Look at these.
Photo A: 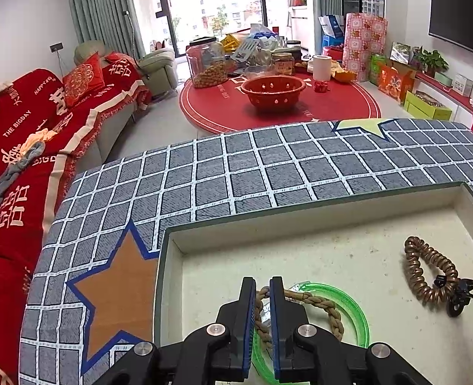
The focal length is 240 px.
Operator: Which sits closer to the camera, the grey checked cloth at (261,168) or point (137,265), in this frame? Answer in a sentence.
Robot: Pretty sure it's point (137,265).
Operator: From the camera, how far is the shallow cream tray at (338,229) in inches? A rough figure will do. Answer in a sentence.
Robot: The camera is 8 inches from the shallow cream tray at (338,229).
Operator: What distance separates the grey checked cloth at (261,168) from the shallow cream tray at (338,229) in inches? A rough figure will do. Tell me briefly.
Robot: approx 5 inches
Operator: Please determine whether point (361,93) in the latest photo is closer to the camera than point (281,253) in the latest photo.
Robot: Nope.
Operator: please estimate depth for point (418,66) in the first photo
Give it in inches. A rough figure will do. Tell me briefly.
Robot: About 60 inches from the camera.
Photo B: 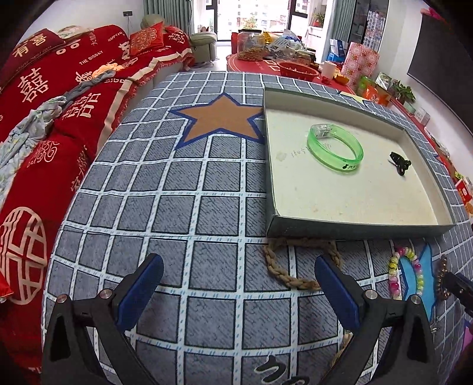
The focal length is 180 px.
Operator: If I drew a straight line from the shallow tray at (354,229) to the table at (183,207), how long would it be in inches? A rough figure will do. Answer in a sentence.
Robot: They're about 6 inches apart.
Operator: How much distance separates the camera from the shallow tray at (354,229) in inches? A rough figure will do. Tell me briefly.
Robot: Maybe 5 inches.
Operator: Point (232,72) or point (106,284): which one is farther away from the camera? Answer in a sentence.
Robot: It's point (232,72).
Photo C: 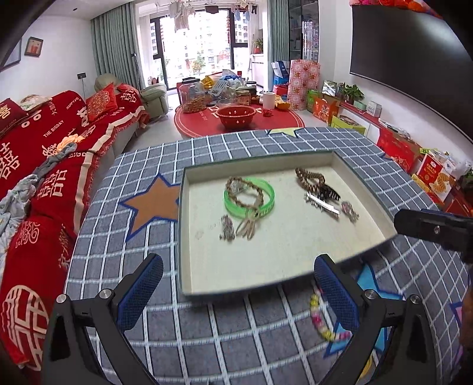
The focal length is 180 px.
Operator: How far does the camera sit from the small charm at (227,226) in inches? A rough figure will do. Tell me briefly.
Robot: Depth: 9 inches.
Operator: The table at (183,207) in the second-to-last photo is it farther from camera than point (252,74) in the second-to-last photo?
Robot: Nope.
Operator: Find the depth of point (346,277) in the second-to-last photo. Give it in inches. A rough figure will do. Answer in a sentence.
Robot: I'd estimate 3 inches.
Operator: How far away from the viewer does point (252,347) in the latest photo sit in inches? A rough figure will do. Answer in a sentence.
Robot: It's 5 inches away.
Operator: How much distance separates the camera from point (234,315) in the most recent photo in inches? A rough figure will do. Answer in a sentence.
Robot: It's 6 inches away.
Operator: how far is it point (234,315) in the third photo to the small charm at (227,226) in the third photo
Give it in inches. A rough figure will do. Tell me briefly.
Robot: Estimated: 4 inches.
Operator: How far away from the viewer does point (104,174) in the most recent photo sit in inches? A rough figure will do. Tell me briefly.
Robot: Close to 38 inches.
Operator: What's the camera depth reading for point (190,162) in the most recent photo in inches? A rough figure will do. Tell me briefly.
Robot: Roughly 14 inches from the viewpoint.
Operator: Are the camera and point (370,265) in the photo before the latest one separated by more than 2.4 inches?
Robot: Yep.
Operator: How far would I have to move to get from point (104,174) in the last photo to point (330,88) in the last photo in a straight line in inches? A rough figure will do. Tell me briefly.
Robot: 111 inches or so.
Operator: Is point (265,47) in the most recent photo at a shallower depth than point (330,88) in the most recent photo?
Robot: Nope.
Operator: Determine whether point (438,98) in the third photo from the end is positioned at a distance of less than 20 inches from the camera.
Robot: Nope.
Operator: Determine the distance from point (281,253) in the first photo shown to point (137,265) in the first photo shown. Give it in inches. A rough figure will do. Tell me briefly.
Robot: Roughly 6 inches in a straight line.
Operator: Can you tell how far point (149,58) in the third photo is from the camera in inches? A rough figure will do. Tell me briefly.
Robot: Around 102 inches.
